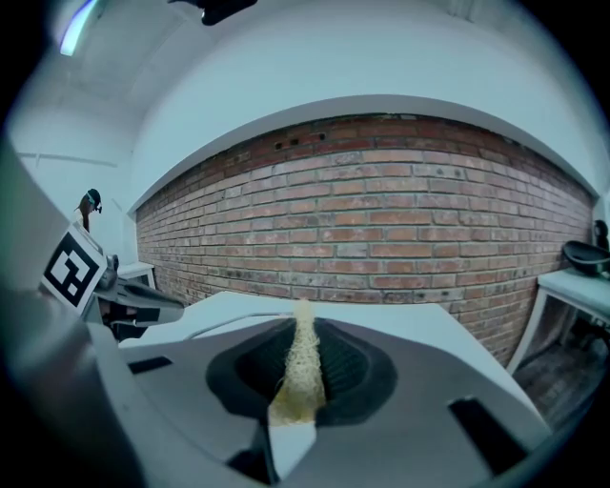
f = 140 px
Between the point at <317, 159> and the scrubber located at <301, 367>, which is further from where the shot was taken?
=> the point at <317, 159>
Which one is closer to the lens, the point at <289, 161> or the point at <274, 335>, in this image?
=> the point at <274, 335>
How far is the point at <336, 309> from me, looking through this camera, in cm?
=> 40.5 centimeters
Which one is more distant from the lens: the point at <246, 190> or the point at <424, 162>?
=> the point at <246, 190>
